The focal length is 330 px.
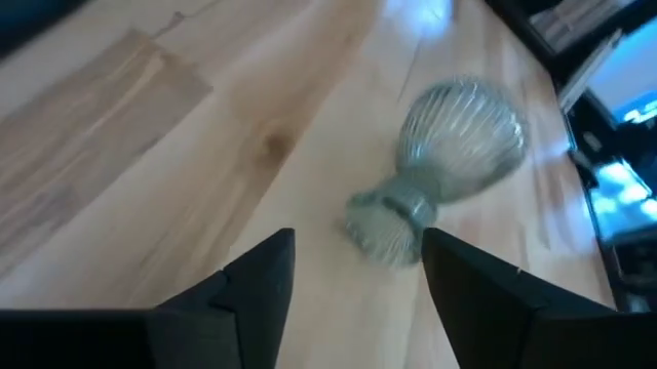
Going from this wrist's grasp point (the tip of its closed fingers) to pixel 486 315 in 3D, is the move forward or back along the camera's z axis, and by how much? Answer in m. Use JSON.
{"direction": "back", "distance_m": 0.039}

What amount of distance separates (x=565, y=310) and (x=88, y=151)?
140 mm

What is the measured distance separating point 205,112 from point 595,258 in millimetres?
394

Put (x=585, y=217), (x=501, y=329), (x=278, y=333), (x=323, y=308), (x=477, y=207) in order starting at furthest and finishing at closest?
(x=585, y=217)
(x=477, y=207)
(x=323, y=308)
(x=278, y=333)
(x=501, y=329)

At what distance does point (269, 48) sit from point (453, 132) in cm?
11.3

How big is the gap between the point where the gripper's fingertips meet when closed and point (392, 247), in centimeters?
4.6

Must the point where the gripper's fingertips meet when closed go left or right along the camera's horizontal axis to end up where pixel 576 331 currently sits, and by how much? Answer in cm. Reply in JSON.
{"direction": "right", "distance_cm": 2.6}

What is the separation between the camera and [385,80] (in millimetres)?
251

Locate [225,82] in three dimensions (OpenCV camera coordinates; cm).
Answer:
(-5.1, -5.2, 16.1)

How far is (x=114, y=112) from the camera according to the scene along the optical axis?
4.87 inches

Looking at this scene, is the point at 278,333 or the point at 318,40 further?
the point at 318,40

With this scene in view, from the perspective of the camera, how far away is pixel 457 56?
1.221 ft

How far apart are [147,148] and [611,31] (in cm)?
77.0

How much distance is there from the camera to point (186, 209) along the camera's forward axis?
123 mm

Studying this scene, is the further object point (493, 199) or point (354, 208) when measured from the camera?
point (493, 199)

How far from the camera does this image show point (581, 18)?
60.1 cm

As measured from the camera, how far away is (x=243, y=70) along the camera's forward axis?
0.171 meters

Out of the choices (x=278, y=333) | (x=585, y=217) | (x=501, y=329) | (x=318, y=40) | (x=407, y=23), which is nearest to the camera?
(x=501, y=329)

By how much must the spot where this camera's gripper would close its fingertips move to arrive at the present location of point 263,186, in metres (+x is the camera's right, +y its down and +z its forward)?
(-0.040, -0.020, 0.038)

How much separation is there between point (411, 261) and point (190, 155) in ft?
0.359

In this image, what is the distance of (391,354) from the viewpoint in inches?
5.76

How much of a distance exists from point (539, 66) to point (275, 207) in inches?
26.43

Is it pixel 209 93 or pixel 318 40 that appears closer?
pixel 209 93

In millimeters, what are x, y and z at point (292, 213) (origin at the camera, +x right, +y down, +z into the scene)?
(-17, 11, 149)

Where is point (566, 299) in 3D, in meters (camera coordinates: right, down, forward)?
(0.044, 0.021, 0.061)

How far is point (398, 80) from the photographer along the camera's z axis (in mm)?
265

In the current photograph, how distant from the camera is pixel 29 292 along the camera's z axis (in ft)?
0.292
